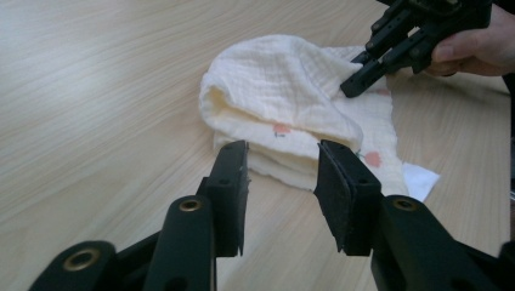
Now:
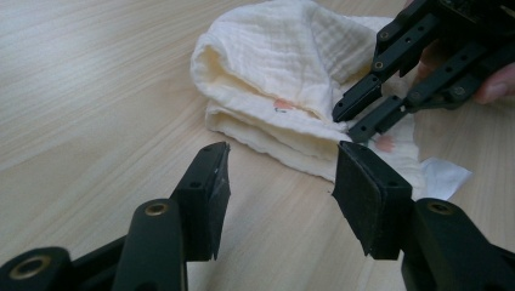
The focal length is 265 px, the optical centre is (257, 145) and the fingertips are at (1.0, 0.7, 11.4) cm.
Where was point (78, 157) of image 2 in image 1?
[106, 185]
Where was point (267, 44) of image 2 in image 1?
[262, 75]
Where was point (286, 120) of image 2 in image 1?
[285, 144]
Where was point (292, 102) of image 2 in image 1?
[289, 124]
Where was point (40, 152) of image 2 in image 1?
[74, 181]
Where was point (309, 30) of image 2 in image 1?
[297, 61]
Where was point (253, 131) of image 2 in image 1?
[256, 157]
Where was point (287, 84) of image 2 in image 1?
[283, 109]
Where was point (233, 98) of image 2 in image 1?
[238, 129]
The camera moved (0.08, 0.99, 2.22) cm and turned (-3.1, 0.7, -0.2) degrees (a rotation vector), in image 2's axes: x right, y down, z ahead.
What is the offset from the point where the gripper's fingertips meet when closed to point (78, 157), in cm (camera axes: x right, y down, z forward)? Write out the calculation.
Match in image 1: (106, 185)
Lens distortion: small
With the camera's turn undone = (106, 185) rotated by (3.1, -0.7, 0.2) degrees = (103, 170)
Disparity in x = 103 - 78 = 25 px
Pixels from centre = 103 - 257 = -154 px
Depth = (focal length · move right - pixels from centre · move ahead) / disparity = (265 · 0.08 - (-154) · 2.22) / 25 = (21.2 - (-341.88)) / 25 = 363.08 / 25 = 14.5 cm
Right of the camera = (x - centre x) · depth / focal length = (78 - 257) · 14.5 / 265 = -9.8 cm
Down from the camera = (y - centre y) · depth / focal length = (157 - 145) · 14.5 / 265 = 0.7 cm
From the fingertips = (right, down, depth) - fingertips = (-9.8, 0.7, 14.5) - (1.0, 0.7, 11.4) = (-10.8, 0.0, 3.1) cm
Between the fingers? no
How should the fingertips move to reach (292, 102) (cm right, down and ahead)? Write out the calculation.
Match in image 1: (289, 124)
Lens distortion: small
With the camera's turn undone = (289, 124) rotated by (3.1, -0.7, 0.2) degrees = (286, 110)
Disparity in y = 110 - 102 = 8 px, too small to triangulate
Estimated depth ≈ 18.0 cm
Right of the camera = (x - centre x) · depth / focal length = (292 - 257) · 18.0 / 265 = 2.4 cm
Down from the camera = (y - centre y) · depth / focal length = (102 - 145) · 18.0 / 265 = -2.9 cm
From the fingertips = (right, down, depth) - fingertips = (2.4, -2.9, 18.0) - (1.0, 0.7, 11.4) = (1.4, -3.6, 6.6) cm
Between the fingers? no
